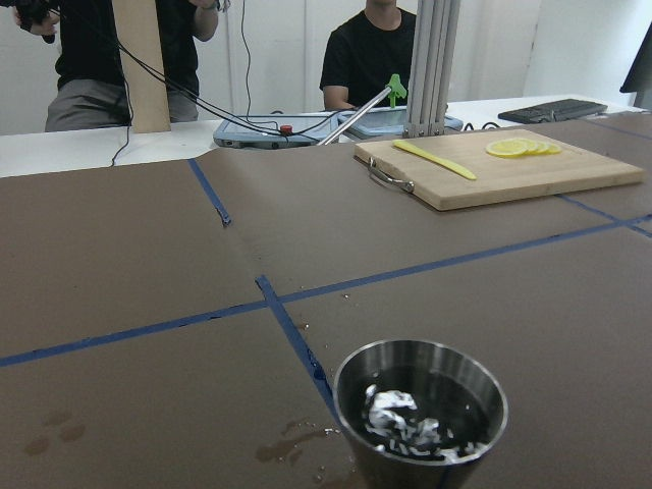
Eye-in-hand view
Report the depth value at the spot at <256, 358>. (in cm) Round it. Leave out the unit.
32
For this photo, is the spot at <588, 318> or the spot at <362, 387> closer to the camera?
spot at <362, 387>
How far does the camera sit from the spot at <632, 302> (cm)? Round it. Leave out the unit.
38
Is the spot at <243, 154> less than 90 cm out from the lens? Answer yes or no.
yes
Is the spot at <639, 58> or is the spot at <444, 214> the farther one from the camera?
spot at <639, 58>
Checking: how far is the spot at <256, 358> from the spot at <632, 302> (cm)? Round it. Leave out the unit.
30
